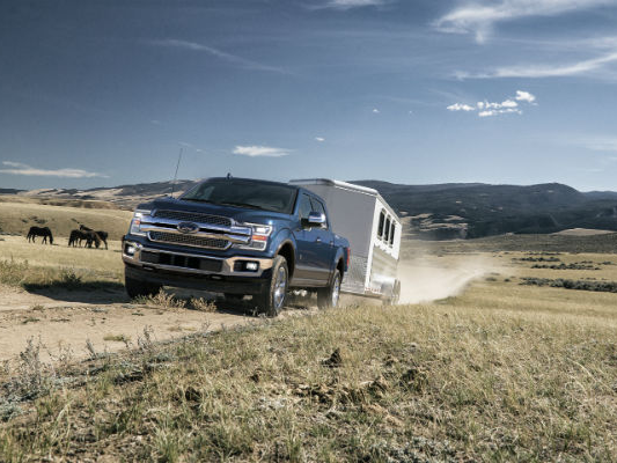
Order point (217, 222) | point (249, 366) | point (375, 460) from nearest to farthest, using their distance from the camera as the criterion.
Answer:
1. point (375, 460)
2. point (249, 366)
3. point (217, 222)

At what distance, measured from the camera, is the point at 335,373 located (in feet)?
15.8

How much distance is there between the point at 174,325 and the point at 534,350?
5.14m

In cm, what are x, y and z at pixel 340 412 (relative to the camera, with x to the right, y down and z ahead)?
(23, 128, 386)

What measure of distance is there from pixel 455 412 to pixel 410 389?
0.49 metres

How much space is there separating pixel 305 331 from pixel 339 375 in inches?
86.7

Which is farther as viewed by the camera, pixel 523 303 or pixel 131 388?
pixel 523 303

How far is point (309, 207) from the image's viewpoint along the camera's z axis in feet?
38.6

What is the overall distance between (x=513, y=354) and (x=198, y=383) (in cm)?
356

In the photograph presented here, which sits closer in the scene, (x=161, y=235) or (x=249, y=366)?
(x=249, y=366)

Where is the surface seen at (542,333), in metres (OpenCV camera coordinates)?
(3.39, 1.49, 7.98)

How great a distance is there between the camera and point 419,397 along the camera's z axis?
4.24m

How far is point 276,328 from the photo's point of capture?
23.8 ft

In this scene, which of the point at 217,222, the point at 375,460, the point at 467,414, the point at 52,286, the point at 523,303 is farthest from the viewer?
the point at 523,303

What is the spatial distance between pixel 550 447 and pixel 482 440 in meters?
0.41

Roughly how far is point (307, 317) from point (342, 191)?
708 centimetres

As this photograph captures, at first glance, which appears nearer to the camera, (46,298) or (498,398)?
(498,398)

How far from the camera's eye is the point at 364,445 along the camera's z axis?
10.8 ft

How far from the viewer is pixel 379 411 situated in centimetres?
385

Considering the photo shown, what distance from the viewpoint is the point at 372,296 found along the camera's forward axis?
1637cm

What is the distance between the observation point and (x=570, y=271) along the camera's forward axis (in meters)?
65.4

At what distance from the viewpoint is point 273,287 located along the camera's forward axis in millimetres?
9643

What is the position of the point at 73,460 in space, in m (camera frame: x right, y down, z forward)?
(-1.32, 1.28, 3.00)
